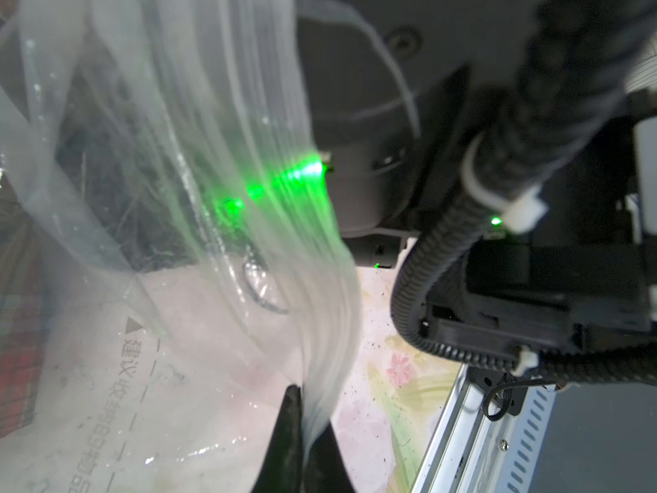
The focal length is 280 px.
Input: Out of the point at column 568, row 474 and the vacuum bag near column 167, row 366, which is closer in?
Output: The vacuum bag near column 167, row 366.
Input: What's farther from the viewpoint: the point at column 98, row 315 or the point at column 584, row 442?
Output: The point at column 584, row 442.
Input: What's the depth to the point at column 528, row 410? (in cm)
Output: 34.2 cm.
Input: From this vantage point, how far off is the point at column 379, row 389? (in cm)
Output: 27.9 cm.
